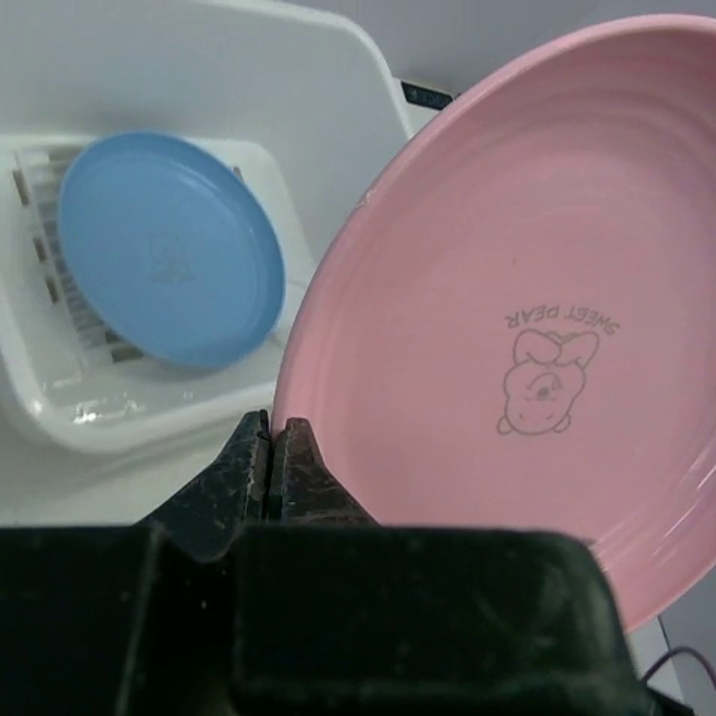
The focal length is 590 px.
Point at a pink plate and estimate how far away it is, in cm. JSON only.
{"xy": [540, 340], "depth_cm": 17.2}
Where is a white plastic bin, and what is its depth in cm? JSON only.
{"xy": [280, 88], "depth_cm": 50.2}
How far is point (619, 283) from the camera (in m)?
0.17
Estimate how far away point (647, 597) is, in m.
0.21
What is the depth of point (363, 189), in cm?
51.1
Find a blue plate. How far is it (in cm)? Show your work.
Location: (171, 247)
Edge pixels: (88, 146), (252, 351)
Size in the image = sqrt((252 - 88)^2 + (351 - 146)^2) = 263 px
Actual size ≈ 19.8 cm
Depth = focal length * actual size / size in the image = 590 * 19.8 / 263 = 44.4 cm
